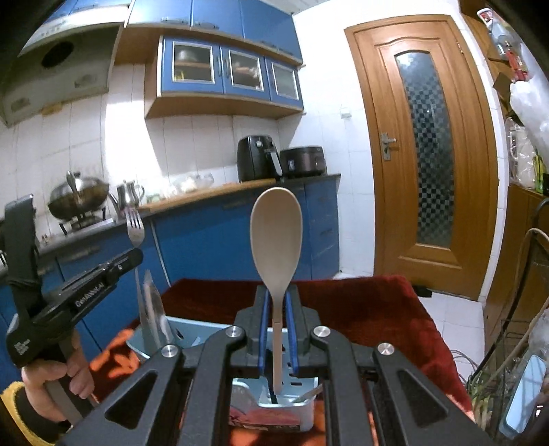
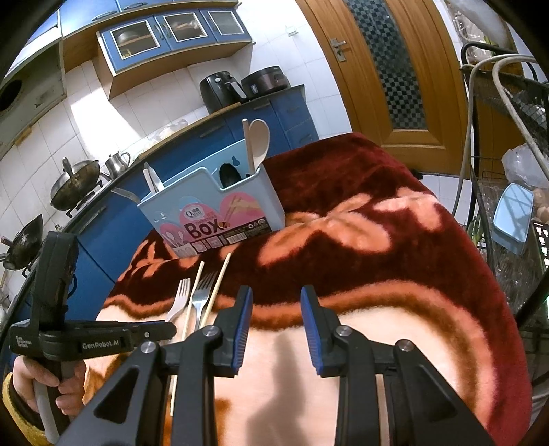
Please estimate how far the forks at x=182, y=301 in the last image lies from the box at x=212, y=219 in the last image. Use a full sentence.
In the real scene, the forks at x=182, y=301 in the last image and the box at x=212, y=219 in the last image are separated by 0.11 meters, point to point.
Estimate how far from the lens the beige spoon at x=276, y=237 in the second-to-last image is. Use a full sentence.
The camera sees the beige spoon at x=276, y=237 in the second-to-last image at a depth of 0.11 meters.
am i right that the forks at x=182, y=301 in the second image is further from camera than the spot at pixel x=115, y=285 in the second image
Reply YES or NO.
NO
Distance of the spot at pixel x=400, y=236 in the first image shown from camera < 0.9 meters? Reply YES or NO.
NO
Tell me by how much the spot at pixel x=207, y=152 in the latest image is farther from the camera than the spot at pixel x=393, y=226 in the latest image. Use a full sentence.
Compared with the spot at pixel x=393, y=226 in the latest image, the spot at pixel x=207, y=152 in the latest image is farther from the lens by 0.69 meters.
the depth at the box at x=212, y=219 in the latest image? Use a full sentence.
In camera coordinates, the box at x=212, y=219 in the latest image has a depth of 0.26 meters.
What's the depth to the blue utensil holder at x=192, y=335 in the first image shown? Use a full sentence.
Measured from the camera, the blue utensil holder at x=192, y=335 in the first image shown is 0.20 meters away.
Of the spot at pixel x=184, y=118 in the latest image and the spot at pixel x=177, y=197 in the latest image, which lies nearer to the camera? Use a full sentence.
The nearer to the camera, of the spot at pixel x=184, y=118 in the latest image and the spot at pixel x=177, y=197 in the latest image, is the spot at pixel x=177, y=197 in the latest image.
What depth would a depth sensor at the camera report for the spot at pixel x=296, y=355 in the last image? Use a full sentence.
From the lens, the spot at pixel x=296, y=355 in the last image is about 0.13 meters away.
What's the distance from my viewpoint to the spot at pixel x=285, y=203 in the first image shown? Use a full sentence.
Looking through the camera, the spot at pixel x=285, y=203 in the first image shown is about 0.10 meters away.
